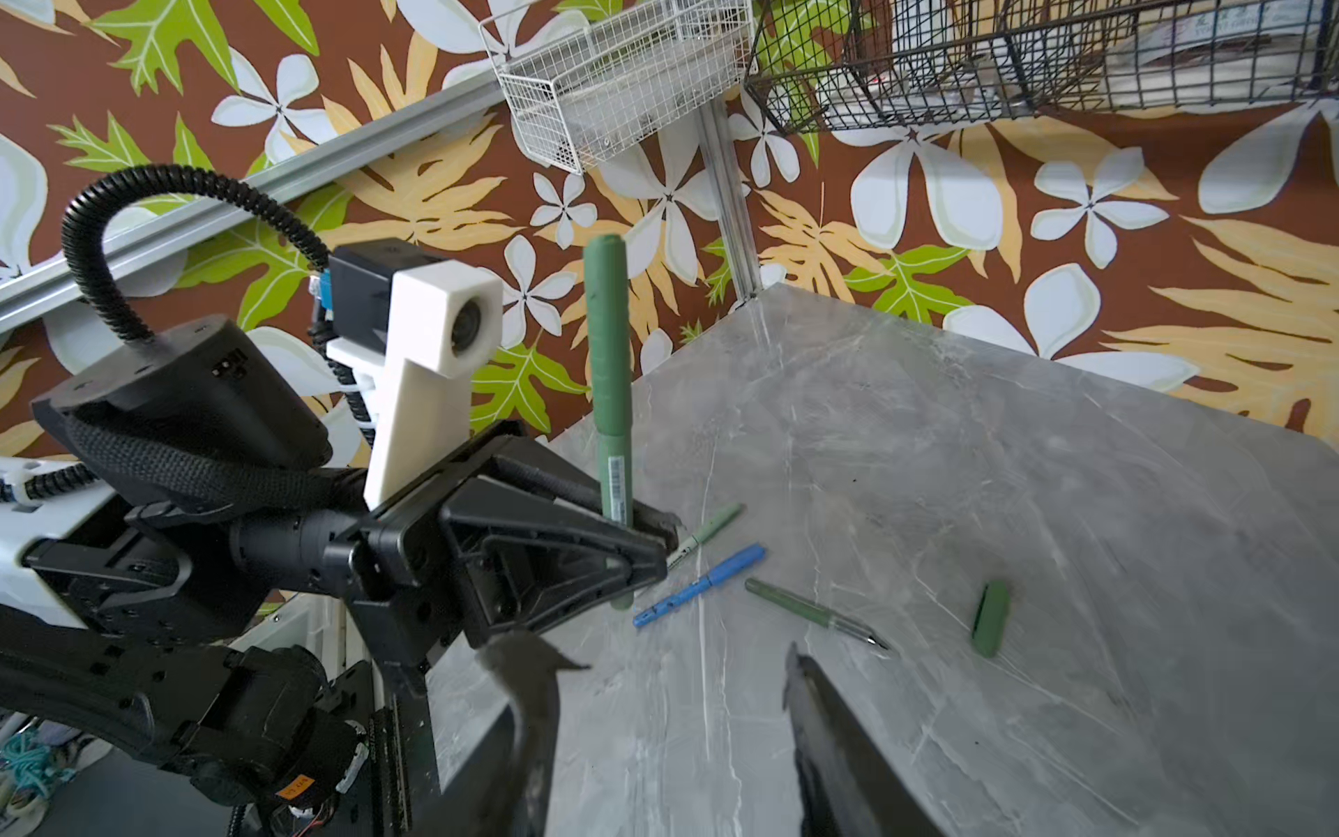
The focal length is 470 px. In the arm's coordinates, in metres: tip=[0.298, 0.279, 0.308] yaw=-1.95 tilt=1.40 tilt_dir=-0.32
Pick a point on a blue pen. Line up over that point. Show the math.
Blue pen: at (750, 553)
Where the gripper would land: below the picture
Gap right in the picture: about -0.008 m
Gap up in the picture: about 0.238 m
Picture right, in the arm's axes = (cos(yaw), sin(yaw)) = (cos(-1.95), sin(-1.95)) = (-0.370, -0.929)
Picture up, in the arm's axes = (-sin(yaw), cos(yaw)) = (0.929, -0.370)
Move = gap right * picture right + gap up * picture up = -0.008 * (-0.370, -0.929) + 0.238 * (0.929, -0.370) = (0.224, -0.081) m
New position = tip + move = (0.298, 0.279) + (0.224, -0.081) = (0.522, 0.198) m
Distance to move = sqrt(0.224^2 + (-0.081)^2) = 0.238 m
Already lined up (within 0.02 m)? 0.238 >= 0.02, so no
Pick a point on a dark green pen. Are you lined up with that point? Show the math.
Dark green pen: at (802, 605)
Where the gripper would land: below the picture
Gap right in the picture: about 0.027 m
Gap up in the picture: about 0.183 m
Picture right, in the arm's axes = (cos(yaw), sin(yaw)) = (cos(-1.95), sin(-1.95)) = (-0.370, -0.929)
Picture up, in the arm's axes = (-sin(yaw), cos(yaw)) = (0.929, -0.370)
Move = gap right * picture right + gap up * picture up = 0.027 * (-0.370, -0.929) + 0.183 * (0.929, -0.370) = (0.160, -0.093) m
New position = tip + move = (0.298, 0.279) + (0.160, -0.093) = (0.458, 0.186) m
Distance to move = sqrt(0.160^2 + (-0.093)^2) = 0.185 m
Lined up (within 0.02 m)? 0.185 >= 0.02, so no
